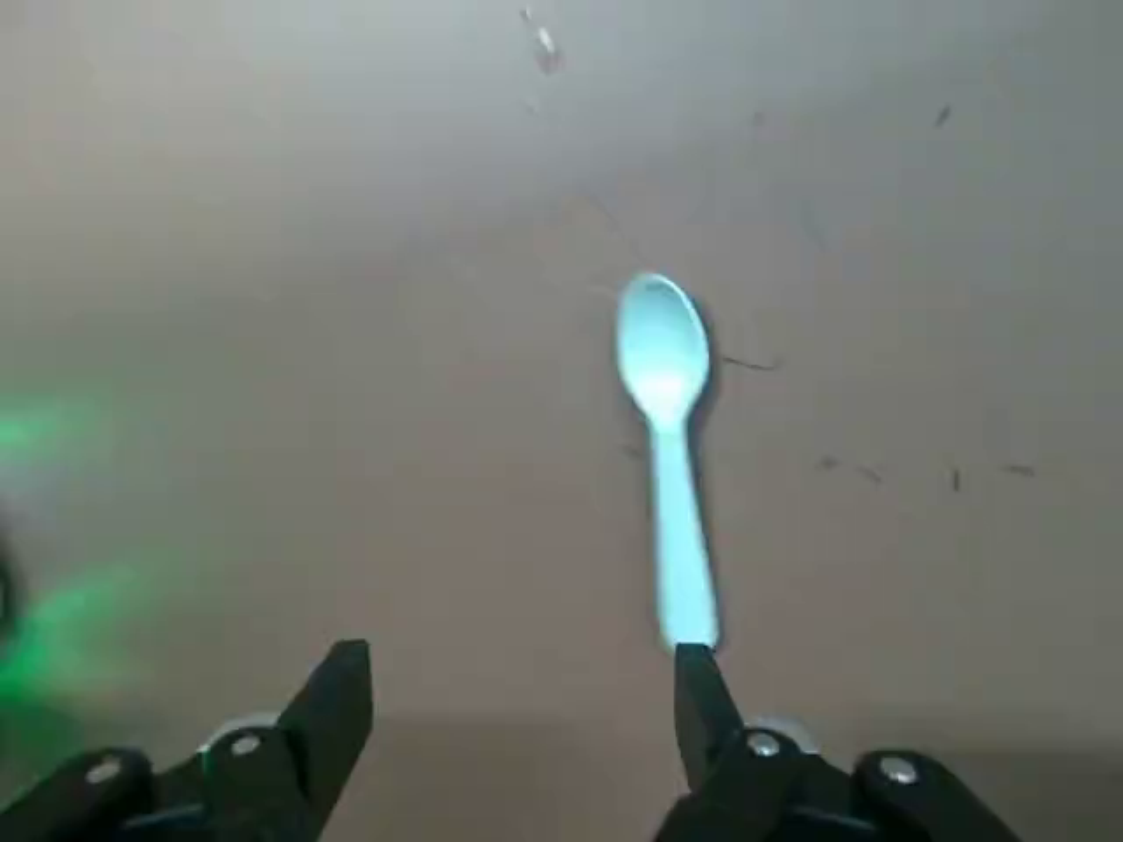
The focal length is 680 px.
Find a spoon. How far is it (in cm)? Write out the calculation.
Pixel: (669, 456)
Opposite edges: (660, 275), (672, 645)
Apparent size = √((672 - 660)² + (645 - 275)²) = 370 px
Real size ≈ 15.6 cm
Depth = focal length · real size / apparent size = 680 · 15.6 / 370 = 28.7 cm
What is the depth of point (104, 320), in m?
0.387
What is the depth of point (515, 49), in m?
0.258
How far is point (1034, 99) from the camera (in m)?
0.202
